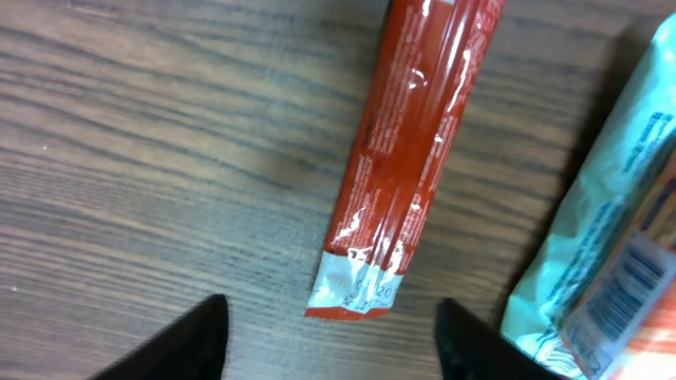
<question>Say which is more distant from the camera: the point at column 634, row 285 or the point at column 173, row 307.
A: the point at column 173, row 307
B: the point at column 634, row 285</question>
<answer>A</answer>
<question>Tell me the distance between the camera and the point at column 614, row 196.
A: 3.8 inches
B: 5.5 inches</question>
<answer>A</answer>
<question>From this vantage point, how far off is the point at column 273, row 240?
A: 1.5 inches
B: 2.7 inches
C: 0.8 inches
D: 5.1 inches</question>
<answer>D</answer>
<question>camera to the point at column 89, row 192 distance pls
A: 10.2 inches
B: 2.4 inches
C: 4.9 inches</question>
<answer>C</answer>
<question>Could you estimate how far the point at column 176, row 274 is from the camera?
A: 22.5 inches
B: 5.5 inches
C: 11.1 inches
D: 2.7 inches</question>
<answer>B</answer>
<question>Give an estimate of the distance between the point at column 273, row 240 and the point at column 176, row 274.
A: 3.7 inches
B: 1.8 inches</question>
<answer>B</answer>
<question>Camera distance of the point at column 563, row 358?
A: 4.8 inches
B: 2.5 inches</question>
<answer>A</answer>
